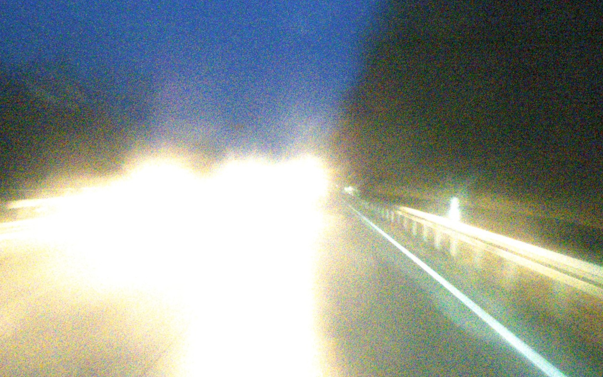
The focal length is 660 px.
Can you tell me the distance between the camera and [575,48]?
17.6m

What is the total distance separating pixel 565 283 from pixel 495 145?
19.4 meters

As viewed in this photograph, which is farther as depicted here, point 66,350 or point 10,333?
point 10,333

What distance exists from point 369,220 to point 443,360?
20437 mm

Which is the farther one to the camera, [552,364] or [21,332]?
[21,332]

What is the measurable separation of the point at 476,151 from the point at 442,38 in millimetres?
5587

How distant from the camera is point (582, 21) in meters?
18.8

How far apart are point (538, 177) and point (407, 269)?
7.06m

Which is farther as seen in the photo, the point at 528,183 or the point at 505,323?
the point at 528,183

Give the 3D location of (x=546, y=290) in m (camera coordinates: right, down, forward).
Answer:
(3.38, 1.34, 8.97)

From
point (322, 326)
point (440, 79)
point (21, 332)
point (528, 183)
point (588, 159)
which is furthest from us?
point (440, 79)

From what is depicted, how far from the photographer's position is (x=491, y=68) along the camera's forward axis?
24930 mm

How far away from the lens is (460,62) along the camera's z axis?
86.0 ft

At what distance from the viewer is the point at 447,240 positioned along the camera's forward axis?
16.6 m

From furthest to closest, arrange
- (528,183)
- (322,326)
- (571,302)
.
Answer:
(528,183)
(571,302)
(322,326)

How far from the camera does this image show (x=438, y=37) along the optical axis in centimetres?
2591

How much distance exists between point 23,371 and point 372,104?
4364cm

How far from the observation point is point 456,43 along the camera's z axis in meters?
25.7

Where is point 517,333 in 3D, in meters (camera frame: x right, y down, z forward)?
(2.24, 1.43, 6.79)

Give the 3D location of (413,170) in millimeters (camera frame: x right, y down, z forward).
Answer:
(7436, -1108, 43721)

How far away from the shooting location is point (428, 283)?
10071mm

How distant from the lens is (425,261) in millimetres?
12780

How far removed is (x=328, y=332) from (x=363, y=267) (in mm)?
5175
